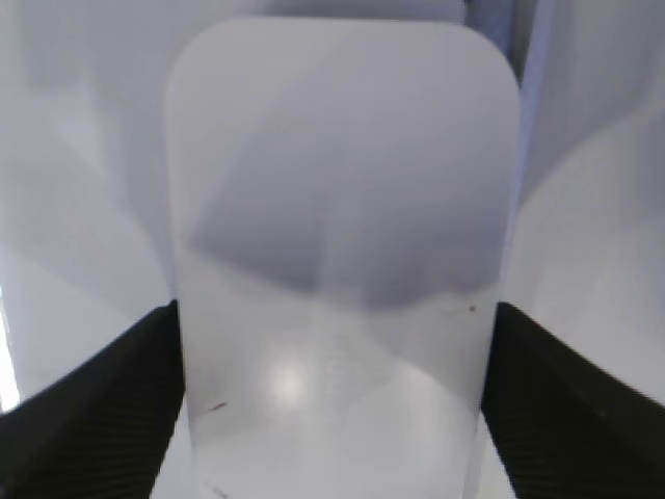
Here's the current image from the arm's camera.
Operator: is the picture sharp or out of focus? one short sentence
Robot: the picture is blurry and out of focus.
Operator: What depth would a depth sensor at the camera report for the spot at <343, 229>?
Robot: Roughly 3.6 in.
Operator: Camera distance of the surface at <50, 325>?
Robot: The depth is 5.1 in.
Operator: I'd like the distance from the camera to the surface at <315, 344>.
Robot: I'd estimate 4.0 in.
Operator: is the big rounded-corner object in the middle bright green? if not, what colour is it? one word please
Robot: grey
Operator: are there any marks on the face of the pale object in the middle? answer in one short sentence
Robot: yes, it has a few small dark specks on its lower part.
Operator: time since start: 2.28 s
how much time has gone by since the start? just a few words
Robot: 2.28 seconds
